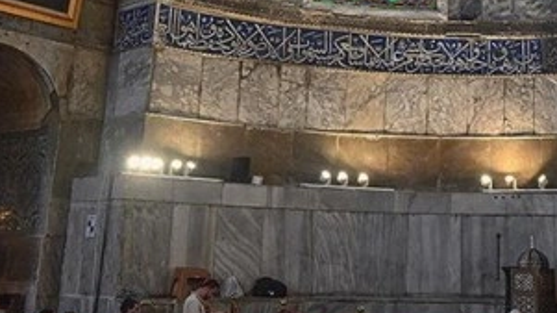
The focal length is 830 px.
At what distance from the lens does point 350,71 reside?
10.5m

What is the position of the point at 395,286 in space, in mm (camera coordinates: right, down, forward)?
(1404, 1558, 9935)

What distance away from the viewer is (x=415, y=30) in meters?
10.6

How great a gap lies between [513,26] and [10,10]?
19.4 ft

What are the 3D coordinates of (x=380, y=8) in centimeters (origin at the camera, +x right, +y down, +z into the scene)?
(133, -195, 1079)

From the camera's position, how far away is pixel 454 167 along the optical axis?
33.7ft

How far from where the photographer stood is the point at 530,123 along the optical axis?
10.0 meters

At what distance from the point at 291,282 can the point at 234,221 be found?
97 centimetres

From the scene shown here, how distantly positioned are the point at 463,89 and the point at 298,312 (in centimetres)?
344

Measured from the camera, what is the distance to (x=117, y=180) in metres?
9.32

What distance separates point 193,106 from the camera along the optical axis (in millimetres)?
9876

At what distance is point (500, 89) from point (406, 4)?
1.74m

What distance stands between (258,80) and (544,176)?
146 inches

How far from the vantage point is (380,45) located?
1053 cm

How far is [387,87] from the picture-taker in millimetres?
10460

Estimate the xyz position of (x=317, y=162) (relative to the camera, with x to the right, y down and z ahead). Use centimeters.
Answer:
(49, 7, 1024)

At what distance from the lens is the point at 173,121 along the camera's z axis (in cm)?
973

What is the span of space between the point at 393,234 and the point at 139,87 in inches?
134
